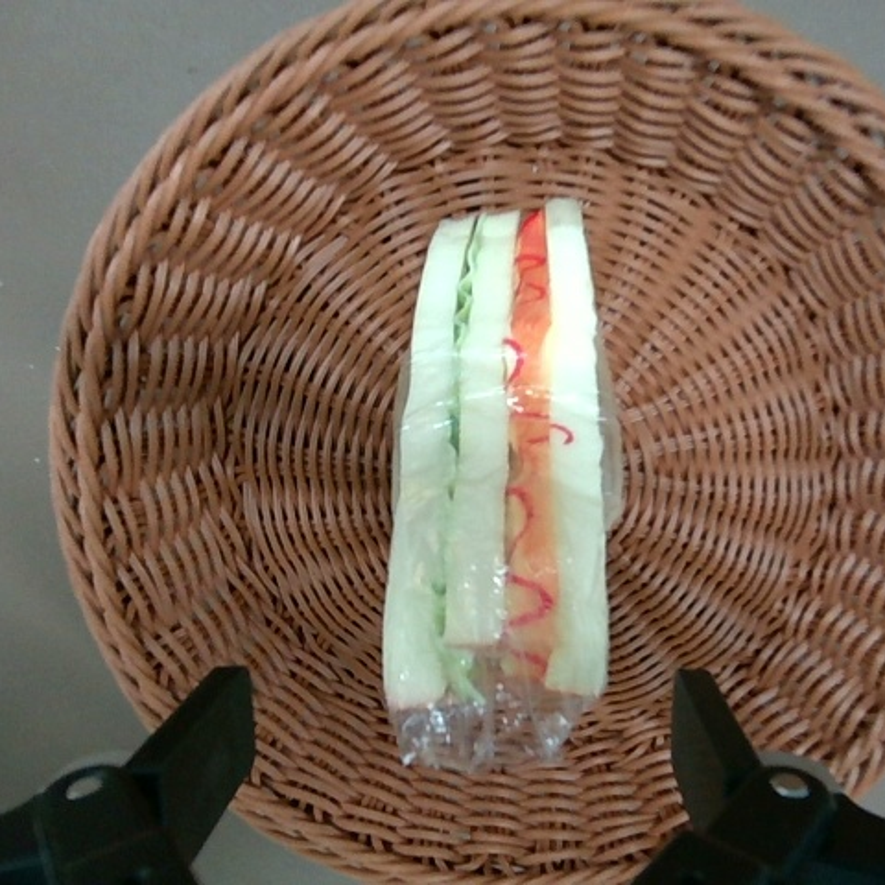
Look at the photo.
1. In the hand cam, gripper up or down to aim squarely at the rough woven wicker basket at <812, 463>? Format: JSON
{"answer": "up"}
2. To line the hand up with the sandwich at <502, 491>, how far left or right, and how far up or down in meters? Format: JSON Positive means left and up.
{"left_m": -0.008, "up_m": 0.043}
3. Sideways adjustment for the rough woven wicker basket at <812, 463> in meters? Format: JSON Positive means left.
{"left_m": -0.117}
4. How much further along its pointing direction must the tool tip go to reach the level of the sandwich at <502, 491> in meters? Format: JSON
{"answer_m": 0.006}
